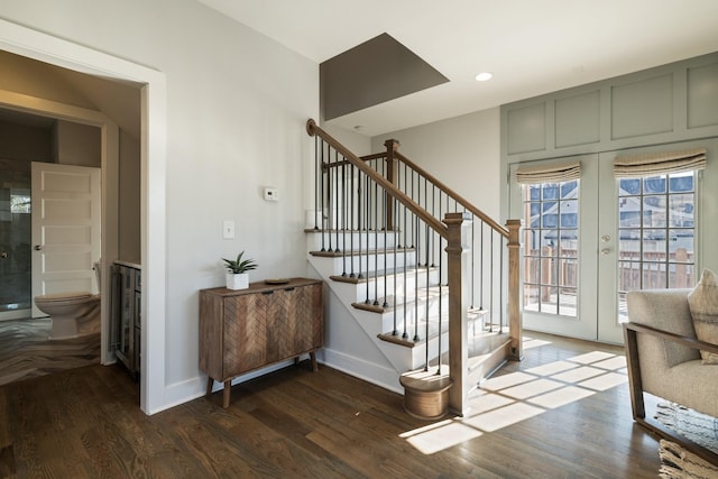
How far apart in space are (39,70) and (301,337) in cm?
318

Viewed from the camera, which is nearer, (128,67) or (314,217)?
(128,67)

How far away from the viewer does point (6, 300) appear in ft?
14.9

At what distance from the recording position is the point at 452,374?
2127 mm

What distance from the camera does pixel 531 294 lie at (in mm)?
4055

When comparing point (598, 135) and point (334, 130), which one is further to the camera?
point (334, 130)

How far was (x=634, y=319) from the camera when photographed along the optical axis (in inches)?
79.7

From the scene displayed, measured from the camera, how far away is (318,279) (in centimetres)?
292

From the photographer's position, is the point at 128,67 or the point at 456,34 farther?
the point at 456,34

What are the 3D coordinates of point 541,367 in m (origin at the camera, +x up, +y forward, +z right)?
(-1.05, 2.87, 1.50)

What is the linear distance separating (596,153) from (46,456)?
4790 millimetres

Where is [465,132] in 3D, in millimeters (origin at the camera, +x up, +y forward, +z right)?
(1355, 4422, 1347)

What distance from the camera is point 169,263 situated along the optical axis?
7.39 feet

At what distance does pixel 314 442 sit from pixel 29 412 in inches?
71.0

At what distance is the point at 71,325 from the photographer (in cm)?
365

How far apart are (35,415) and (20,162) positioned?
4274 millimetres

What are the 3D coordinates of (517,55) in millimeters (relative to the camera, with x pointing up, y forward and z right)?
(1582, 2992, 1365)

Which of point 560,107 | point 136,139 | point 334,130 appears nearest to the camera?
point 136,139

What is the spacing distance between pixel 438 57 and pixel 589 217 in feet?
7.41

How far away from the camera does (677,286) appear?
3.24m

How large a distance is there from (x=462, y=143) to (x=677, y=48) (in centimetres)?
206

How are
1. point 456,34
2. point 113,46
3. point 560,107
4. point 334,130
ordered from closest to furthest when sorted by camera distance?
point 113,46, point 456,34, point 560,107, point 334,130

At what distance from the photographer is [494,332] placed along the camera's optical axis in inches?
125
